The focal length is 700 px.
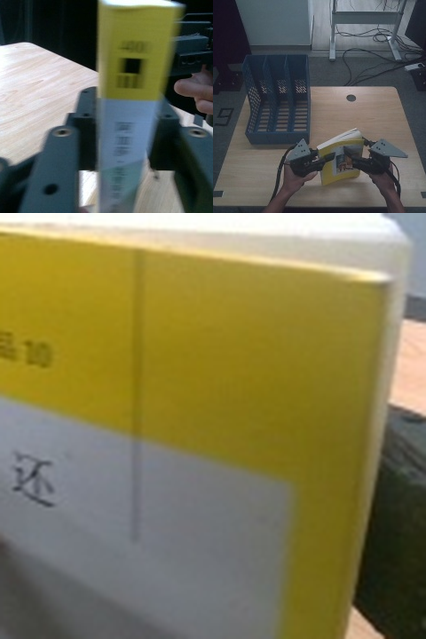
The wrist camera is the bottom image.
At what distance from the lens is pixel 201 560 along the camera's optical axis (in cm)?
9.4

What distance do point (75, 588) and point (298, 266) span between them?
0.06m

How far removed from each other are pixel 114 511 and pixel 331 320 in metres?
0.04

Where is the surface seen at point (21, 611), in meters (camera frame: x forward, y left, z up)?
(0.107, 0.030, -0.029)

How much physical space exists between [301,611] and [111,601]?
0.086 ft

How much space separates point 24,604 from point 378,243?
71 millimetres

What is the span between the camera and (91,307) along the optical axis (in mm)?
85

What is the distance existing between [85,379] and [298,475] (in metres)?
0.03

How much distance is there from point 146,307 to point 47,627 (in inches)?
2.10

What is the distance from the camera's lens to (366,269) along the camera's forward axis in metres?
0.08

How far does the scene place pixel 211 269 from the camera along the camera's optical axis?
7.9 centimetres

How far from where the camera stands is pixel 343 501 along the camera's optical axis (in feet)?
0.26

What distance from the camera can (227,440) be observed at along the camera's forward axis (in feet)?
0.28

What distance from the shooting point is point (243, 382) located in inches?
3.28

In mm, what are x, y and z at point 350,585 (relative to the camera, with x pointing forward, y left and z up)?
(86, -15, -18)

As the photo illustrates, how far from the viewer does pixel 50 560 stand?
3.98 inches

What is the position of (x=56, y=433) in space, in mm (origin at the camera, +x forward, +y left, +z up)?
(93, 21, -1)

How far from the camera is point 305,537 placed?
8.8 centimetres
